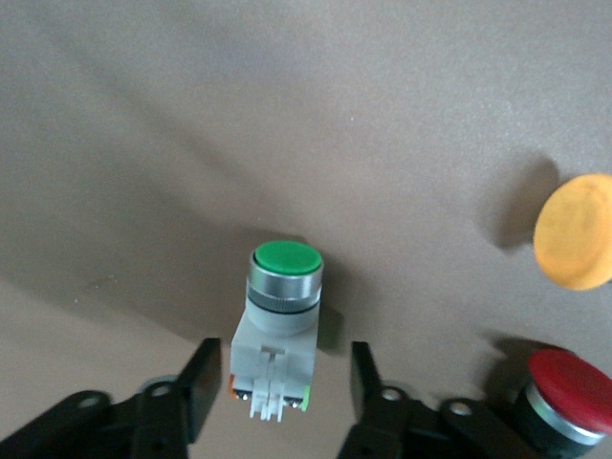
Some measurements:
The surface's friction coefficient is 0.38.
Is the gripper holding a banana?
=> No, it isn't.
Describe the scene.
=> A push button with a green cap and a white body lies between two black gripper fingers on a plain greyish-beige surface. A round yellow-orange object is at the right edge, and a red-topped button with a silver ring is at the lower right. Soft shadows fall across the surface.
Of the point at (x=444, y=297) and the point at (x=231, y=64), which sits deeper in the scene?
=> The point at (x=444, y=297).
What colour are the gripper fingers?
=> Black
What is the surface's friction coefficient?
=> 0.38
